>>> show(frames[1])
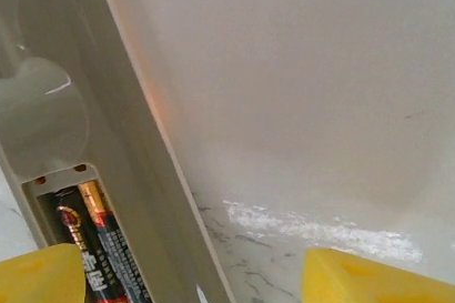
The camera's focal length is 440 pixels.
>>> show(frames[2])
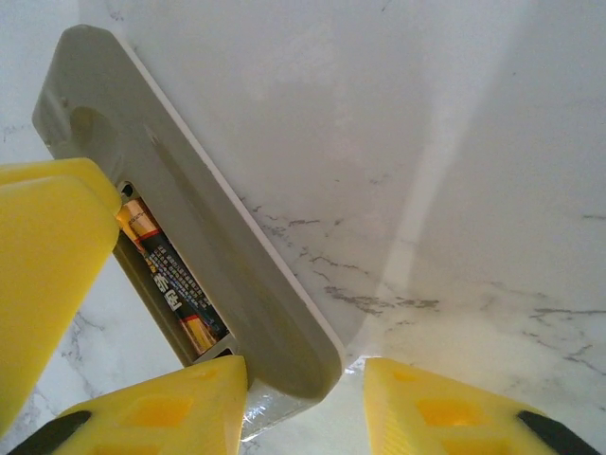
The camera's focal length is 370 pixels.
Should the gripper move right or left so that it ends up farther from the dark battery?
right
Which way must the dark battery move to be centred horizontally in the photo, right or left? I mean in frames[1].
right
